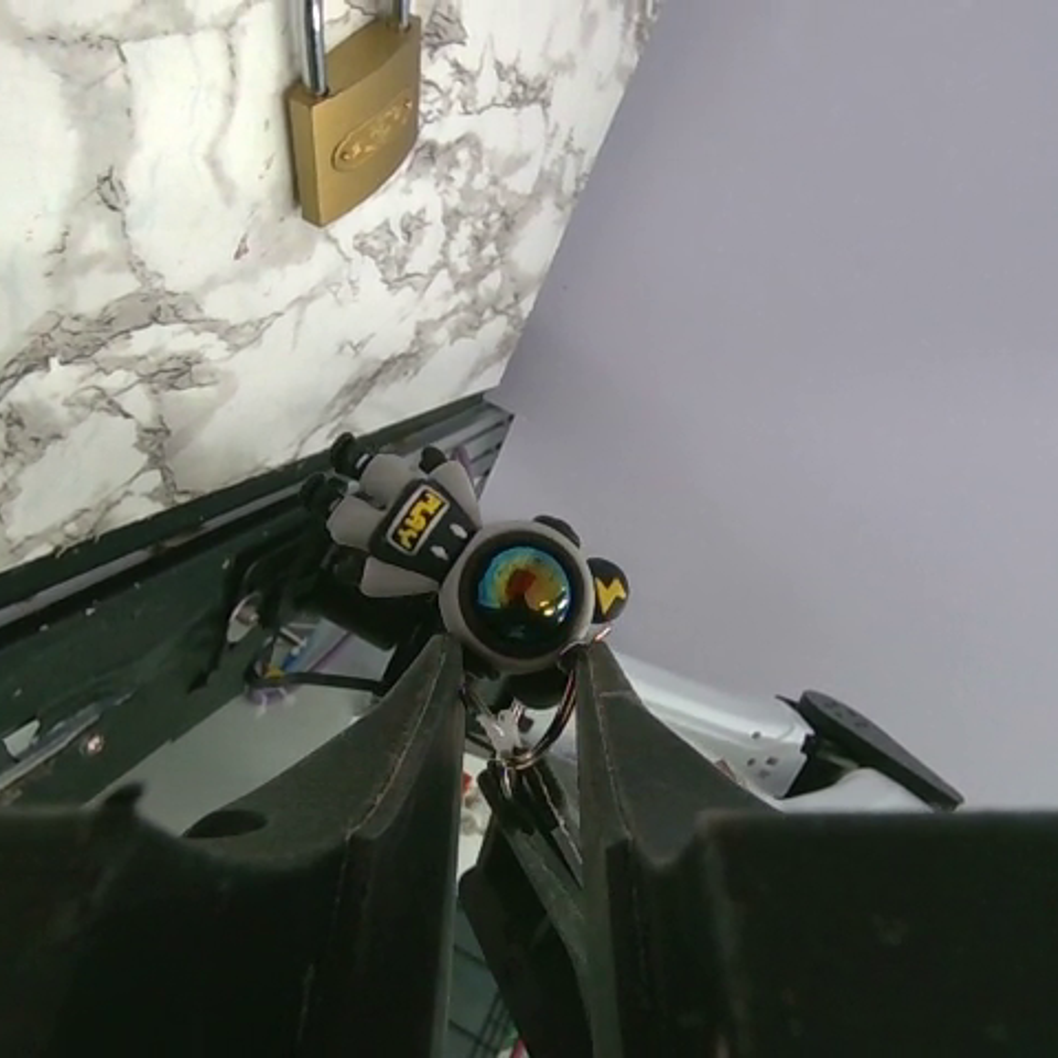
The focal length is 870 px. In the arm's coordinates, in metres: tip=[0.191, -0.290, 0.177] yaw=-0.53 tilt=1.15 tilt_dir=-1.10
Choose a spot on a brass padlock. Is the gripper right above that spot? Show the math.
Brass padlock: at (355, 104)
Spot straight below the gripper: (473, 622)
Error right in the image ≈ 0.139 m (measured parallel to the ground, though from here the point appears left of the landing spot)
Error up in the image ≈ -0.112 m (measured parallel to the ground, though from here the point appears above the landing spot)
Image right, in the arm's axes = (cos(yaw), sin(yaw)) = (cos(-0.53), sin(-0.53)) = (0.863, -0.506)
Image up, in the arm's axes = (-sin(yaw), cos(yaw)) = (0.506, 0.863)
Move = error right * image right + error up * image up = 0.139 * (0.863, -0.506) + (-0.112) * (0.506, 0.863) = (0.063, -0.167) m
Goal = tip + move = (0.191, -0.290) + (0.063, -0.167) = (0.254, -0.457) m
Distance to move = sqrt(0.063^2 + (-0.167)^2) = 0.178 m
Lined up (within 0.02 m)? 0.178 >= 0.02, so no
